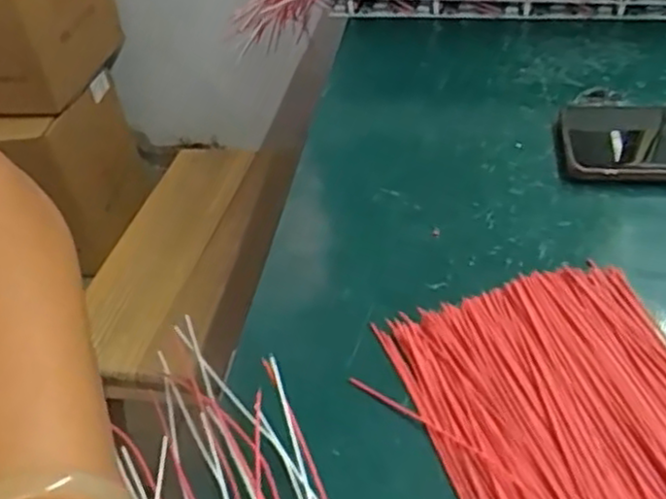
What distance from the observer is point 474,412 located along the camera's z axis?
30.7 cm

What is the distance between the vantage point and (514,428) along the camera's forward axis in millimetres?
297

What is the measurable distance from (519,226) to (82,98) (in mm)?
1202

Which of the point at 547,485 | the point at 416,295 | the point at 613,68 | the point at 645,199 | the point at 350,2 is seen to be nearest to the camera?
the point at 547,485

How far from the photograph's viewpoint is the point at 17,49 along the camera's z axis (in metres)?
1.268

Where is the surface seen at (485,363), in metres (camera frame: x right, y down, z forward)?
(0.068, 0.051, 0.322)

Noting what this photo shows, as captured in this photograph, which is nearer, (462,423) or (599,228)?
(462,423)

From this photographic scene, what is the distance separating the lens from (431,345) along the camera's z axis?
335 millimetres

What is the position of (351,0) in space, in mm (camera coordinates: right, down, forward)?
(17, -217, 630)

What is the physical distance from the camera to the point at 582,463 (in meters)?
0.280

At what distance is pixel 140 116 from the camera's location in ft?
5.515

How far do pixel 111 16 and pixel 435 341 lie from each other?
130.9cm

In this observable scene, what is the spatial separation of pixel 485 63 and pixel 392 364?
309 millimetres

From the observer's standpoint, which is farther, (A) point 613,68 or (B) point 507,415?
(A) point 613,68

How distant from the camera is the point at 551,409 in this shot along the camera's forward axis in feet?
0.984

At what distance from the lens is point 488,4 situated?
0.601m

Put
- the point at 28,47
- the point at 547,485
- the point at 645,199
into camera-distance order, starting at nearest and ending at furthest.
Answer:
the point at 547,485, the point at 645,199, the point at 28,47

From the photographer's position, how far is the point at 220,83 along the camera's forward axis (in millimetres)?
1562

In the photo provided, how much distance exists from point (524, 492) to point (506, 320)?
0.085 meters

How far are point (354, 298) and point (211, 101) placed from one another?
1.311 metres

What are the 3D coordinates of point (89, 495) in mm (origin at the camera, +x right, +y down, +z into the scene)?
(-76, 77, 224)

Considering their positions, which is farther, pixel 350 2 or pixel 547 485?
pixel 350 2

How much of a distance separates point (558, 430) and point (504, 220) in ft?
0.480
